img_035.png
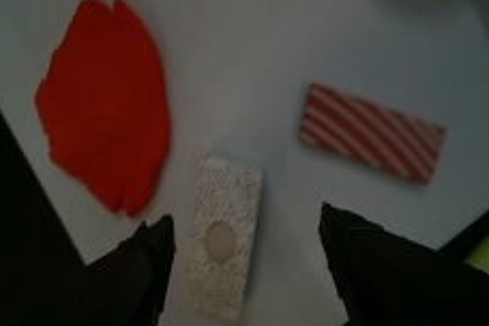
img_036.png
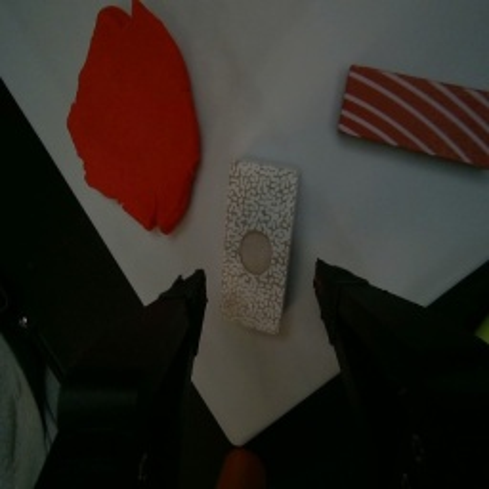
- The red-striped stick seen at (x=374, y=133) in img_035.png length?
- 7.6 cm
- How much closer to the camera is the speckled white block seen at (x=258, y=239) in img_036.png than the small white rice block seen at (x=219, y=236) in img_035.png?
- 3.0 cm
